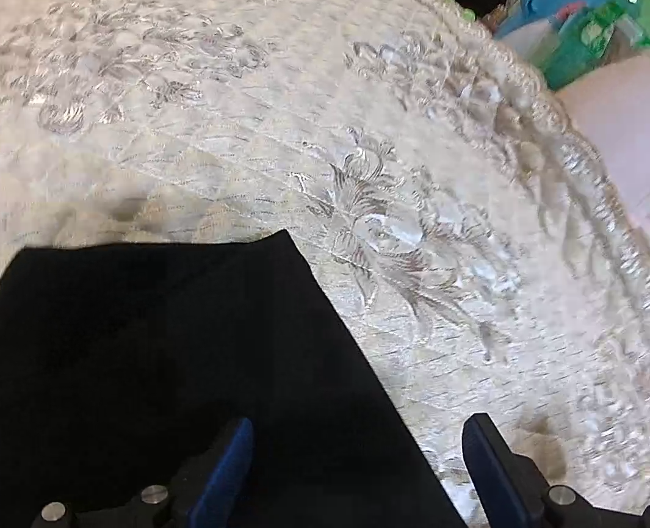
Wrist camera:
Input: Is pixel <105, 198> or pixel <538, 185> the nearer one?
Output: pixel <105, 198>
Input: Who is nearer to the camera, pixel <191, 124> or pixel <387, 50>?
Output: pixel <191, 124>
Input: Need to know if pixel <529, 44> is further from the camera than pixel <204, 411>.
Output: yes
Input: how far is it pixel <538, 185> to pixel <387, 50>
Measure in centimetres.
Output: roughly 18.4 centimetres
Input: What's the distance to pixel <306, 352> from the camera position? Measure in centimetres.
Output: roughly 14.7 centimetres
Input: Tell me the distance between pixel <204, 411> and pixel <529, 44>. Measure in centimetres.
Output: roughly 51.7 centimetres
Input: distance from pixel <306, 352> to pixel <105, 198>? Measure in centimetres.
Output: roughly 11.5 centimetres
